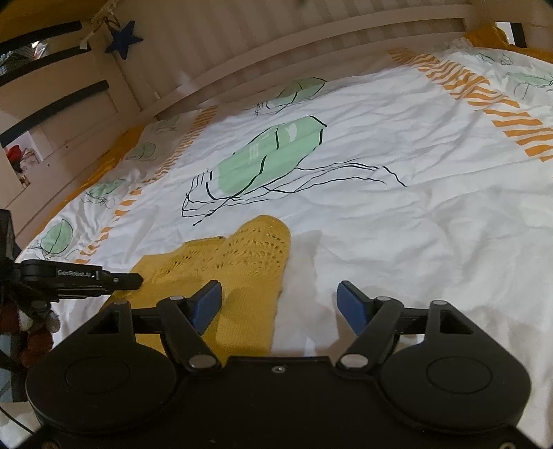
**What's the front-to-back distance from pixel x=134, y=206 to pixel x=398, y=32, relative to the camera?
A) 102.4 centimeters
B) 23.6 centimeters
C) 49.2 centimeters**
B)

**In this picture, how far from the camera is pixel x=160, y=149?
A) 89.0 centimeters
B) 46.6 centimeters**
A)

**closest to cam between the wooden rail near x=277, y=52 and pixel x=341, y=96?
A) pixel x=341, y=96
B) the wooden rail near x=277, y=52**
A)

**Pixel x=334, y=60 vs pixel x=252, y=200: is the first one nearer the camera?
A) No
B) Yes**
A)

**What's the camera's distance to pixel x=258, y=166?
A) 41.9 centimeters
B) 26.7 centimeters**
A)

